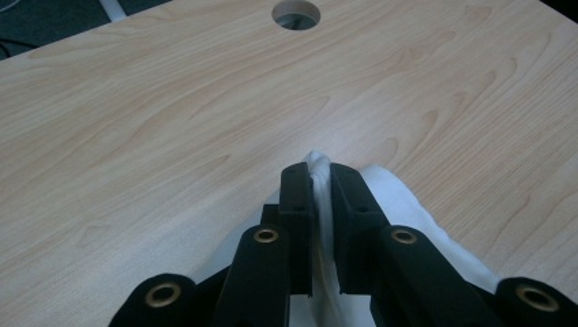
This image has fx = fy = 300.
Operator: is there a white cloth here
Reply YES or NO.
Robot: YES
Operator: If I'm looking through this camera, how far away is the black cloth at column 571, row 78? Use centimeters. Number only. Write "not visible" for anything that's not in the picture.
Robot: not visible
Operator: Give the depth of point column 70, row 115 relative to the camera. Use centimeters. Number only.
Robot: 23.2
